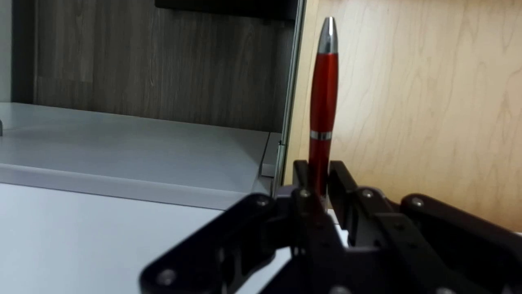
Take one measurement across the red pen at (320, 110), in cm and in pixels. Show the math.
Physical size ≈ 1.2 cm
Edge pixels: (310, 109), (334, 112)
Size in pixels = sqrt((334 - 310)^2 + (112 - 109)^2) = 24 px
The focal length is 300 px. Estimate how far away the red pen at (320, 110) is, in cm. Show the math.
Distance from the camera = focal length * physical size / size in pixels = 300 * 1.2 / 24 = 15.0 cm
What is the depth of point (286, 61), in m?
1.077
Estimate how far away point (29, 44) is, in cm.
110.4
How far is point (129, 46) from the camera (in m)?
1.098
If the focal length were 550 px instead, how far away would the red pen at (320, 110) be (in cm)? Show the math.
Distance from the camera = focal length * physical size / size in pixels = 550 * 1.2 / 24 = 27.5 cm
